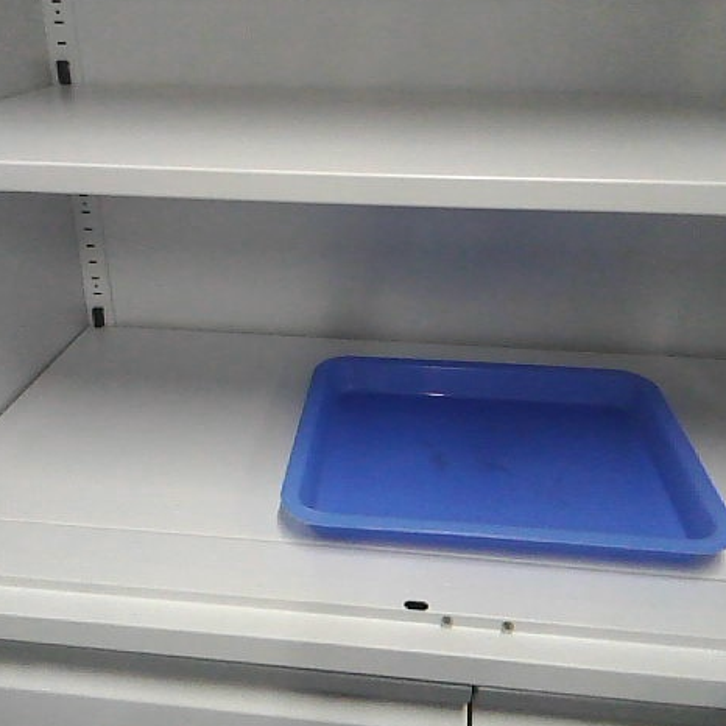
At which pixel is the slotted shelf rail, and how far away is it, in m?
(59, 22), 0.798 m
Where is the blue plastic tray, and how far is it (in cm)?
(525, 454), 67.8 cm
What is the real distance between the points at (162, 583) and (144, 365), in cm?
33.9
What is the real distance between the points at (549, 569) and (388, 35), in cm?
53.6
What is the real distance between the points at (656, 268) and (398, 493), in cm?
42.6
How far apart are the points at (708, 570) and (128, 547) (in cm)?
42.8
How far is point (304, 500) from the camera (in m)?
0.580
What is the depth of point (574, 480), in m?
0.651
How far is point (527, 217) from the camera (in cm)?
83.3
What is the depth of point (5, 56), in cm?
71.7
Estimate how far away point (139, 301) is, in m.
0.925
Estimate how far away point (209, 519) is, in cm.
60.5
